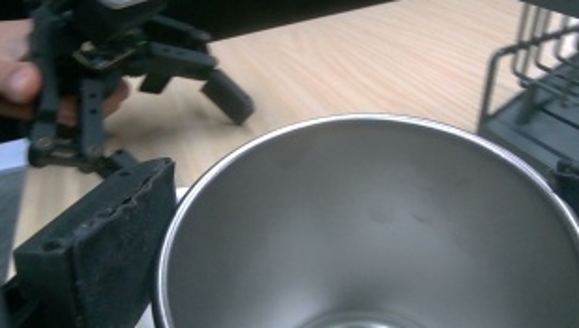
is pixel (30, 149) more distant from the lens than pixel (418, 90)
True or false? false
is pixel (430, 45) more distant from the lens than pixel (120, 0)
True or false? true
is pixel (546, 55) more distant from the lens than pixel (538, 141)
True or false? true
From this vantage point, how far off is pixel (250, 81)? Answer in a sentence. The distance from the camera to pixel (250, 81) is 0.364 m.
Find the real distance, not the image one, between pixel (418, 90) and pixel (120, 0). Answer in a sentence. The actual distance between pixel (418, 90) and pixel (120, 0) is close to 0.225 m.
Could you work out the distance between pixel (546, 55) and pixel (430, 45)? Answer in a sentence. The vector from pixel (546, 55) to pixel (430, 45) has a length of 0.103 m.
